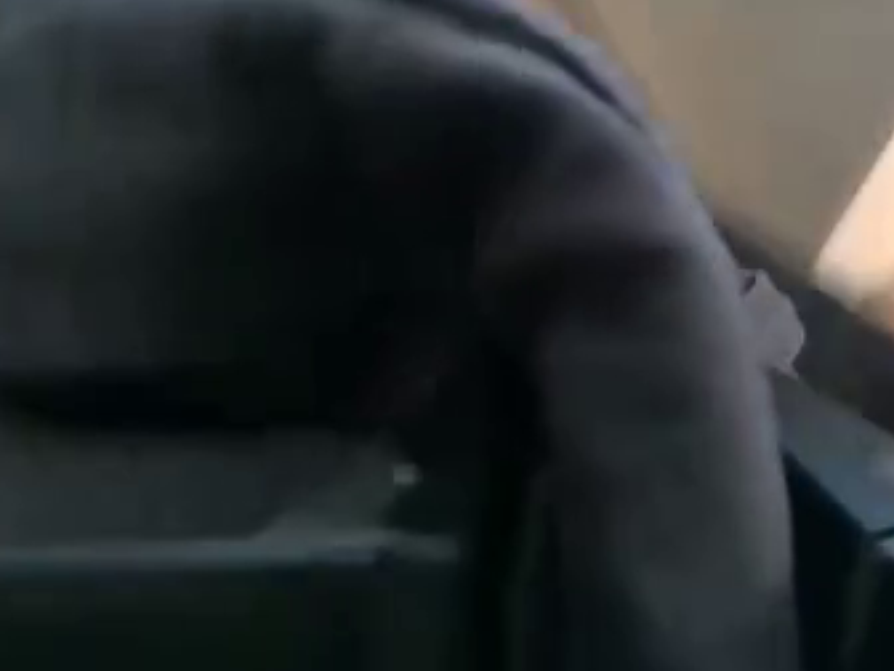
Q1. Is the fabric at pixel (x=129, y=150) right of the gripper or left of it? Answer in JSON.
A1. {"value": "left"}

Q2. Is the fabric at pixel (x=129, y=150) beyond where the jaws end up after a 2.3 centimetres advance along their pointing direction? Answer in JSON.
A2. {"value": false}

